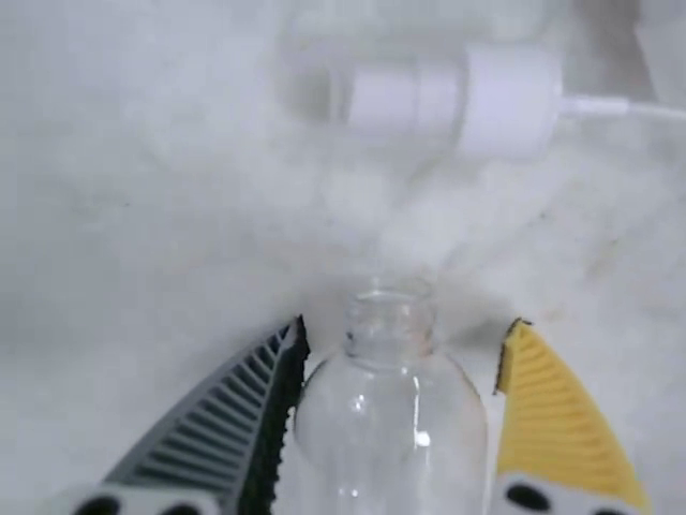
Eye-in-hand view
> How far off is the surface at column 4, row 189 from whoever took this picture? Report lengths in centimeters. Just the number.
12.1
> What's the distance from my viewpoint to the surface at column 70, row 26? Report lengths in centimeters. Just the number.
11.2
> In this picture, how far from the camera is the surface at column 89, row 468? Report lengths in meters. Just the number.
0.143
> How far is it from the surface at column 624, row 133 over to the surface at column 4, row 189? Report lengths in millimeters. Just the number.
156
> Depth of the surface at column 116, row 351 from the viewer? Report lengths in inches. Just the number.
5.3
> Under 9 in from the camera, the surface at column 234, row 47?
Yes.
